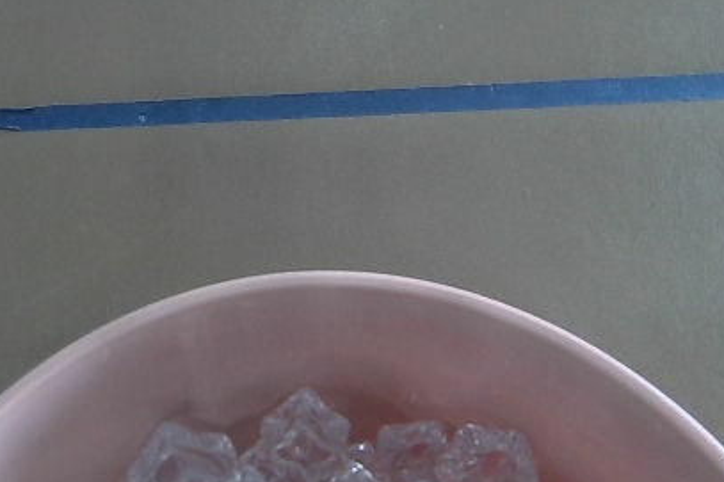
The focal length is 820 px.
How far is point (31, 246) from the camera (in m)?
0.291
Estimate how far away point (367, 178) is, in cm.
29.1
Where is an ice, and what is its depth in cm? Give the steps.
Location: (484, 466)
Opposite edges: (440, 460), (535, 474)
Size in the image = √((535 - 440)² + (474 - 460)²) = 96 px
True size ≈ 2.4 cm
Distance from the camera = focal length · true size / size in the image = 820 · 2.4 / 96 = 20.5 cm
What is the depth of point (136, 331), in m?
0.179
